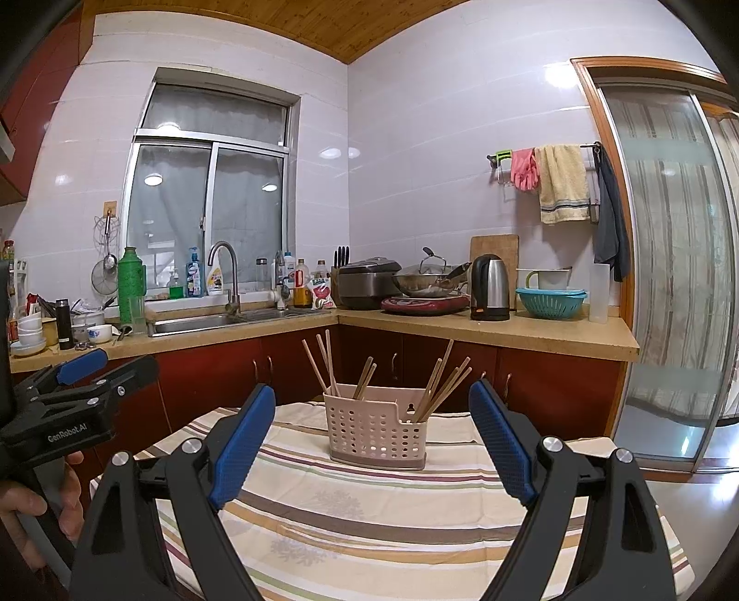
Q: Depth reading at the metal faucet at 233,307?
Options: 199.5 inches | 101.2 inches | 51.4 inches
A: 51.4 inches
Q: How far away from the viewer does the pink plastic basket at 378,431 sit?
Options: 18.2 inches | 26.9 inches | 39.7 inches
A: 18.2 inches
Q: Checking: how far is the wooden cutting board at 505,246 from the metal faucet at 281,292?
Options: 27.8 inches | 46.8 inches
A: 46.8 inches
